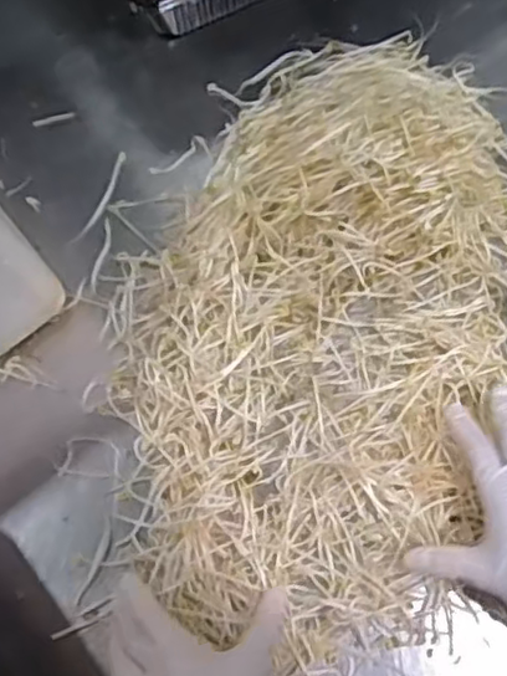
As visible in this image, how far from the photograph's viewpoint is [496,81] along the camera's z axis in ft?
2.345

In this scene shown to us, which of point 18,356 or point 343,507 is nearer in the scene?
point 343,507

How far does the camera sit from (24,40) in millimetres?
787

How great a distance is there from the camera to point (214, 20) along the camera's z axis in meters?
0.765

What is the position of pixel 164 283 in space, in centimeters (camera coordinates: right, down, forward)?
(-7.1, -4.4, 65.6)

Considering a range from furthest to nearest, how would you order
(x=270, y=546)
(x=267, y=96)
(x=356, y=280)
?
(x=267, y=96)
(x=356, y=280)
(x=270, y=546)

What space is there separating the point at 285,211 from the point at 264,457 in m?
0.196

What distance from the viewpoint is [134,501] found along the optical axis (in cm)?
61.5

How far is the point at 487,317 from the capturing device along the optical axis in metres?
0.627

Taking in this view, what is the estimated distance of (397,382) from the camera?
60.8 centimetres

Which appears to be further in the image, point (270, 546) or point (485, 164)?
point (485, 164)

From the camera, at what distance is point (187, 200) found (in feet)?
2.198

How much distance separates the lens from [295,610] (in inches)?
22.01

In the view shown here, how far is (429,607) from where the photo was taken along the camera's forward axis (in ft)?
1.819

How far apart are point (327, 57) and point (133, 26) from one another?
191 millimetres

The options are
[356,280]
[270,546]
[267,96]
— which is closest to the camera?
[270,546]

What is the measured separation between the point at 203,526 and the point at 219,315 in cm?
16.8

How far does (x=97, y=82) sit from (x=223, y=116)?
12.6 centimetres

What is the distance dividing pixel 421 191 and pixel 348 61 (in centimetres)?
17.8

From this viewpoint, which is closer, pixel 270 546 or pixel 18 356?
pixel 270 546

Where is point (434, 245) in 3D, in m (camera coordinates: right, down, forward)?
(0.152, -0.077, 0.631)

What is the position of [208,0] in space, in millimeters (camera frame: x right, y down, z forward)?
(-38, -309, 737)

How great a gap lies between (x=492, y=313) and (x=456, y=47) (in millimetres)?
284
